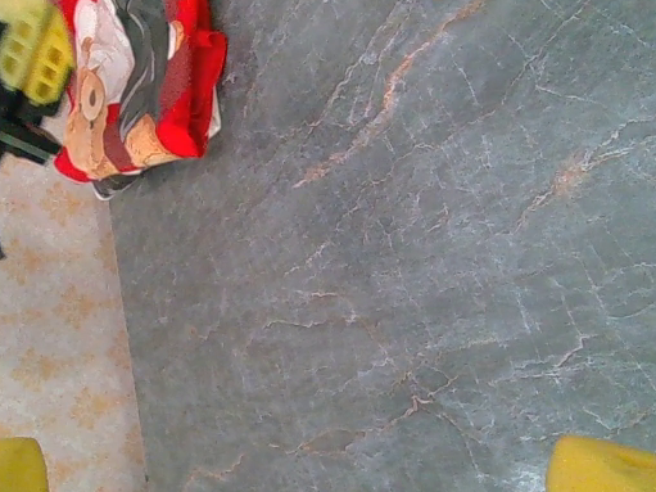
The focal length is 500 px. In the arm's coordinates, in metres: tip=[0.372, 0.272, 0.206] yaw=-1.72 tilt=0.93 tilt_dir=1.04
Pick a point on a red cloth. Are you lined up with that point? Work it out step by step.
Red cloth: pixel (181, 114)
Going straight down, the gripper lands at: (638, 313)
Error right in the picture ≈ -0.283 m
Error up in the picture ≈ 0.107 m
Picture right, in the arm's axes = (cos(yaw), sin(yaw)) = (cos(-1.72), sin(-1.72)) = (-0.149, -0.989)
Picture up, in the arm's axes = (-sin(yaw), cos(yaw)) = (0.989, -0.149)
Move = error right · picture right + error up · picture up = -0.283 · (-0.149, -0.989) + 0.107 · (0.989, -0.149) = (0.148, 0.264) m
Goal = tip + move = (0.372, 0.272) + (0.148, 0.264) = (0.520, 0.536) m
Length of the move = √(0.148² + 0.264²) = 0.303 m
Lined up (within 0.02 m)? 0.303 ≥ 0.02, so no
